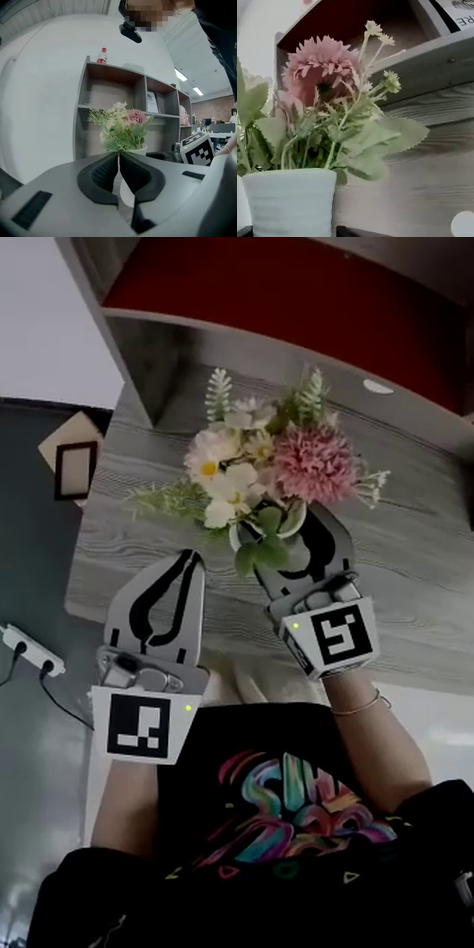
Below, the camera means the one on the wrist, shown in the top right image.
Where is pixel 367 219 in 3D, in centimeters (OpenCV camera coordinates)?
(4.0, 20.5, 28.1)

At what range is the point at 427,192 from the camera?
0.246m

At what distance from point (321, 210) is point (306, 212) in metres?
0.010

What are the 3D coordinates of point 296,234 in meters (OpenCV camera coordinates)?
(-0.025, 0.058, 0.056)

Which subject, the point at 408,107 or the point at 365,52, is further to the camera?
the point at 365,52

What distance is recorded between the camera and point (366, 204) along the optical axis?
0.957 ft

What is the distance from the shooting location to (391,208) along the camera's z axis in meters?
0.265

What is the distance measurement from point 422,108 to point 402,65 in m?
0.112

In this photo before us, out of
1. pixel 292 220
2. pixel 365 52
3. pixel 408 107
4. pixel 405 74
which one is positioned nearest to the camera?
pixel 292 220

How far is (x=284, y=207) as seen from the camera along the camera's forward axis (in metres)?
0.056

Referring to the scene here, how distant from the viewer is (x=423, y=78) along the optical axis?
0.231 metres

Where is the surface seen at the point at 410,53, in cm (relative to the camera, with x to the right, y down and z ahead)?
(6.5, -7.3, 17.9)

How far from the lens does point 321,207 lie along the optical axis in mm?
70

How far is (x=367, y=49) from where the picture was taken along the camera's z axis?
0.389 m

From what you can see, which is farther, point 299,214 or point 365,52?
point 365,52

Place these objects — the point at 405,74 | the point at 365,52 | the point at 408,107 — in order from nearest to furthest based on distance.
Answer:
the point at 405,74, the point at 408,107, the point at 365,52

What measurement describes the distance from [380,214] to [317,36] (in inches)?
17.38

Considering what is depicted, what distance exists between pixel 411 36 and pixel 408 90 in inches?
6.25

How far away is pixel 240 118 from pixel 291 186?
0.180ft

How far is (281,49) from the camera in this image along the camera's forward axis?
0.375 metres

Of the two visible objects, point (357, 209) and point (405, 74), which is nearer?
point (405, 74)

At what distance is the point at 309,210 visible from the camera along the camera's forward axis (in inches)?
2.47

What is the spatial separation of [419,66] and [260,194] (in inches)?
8.51
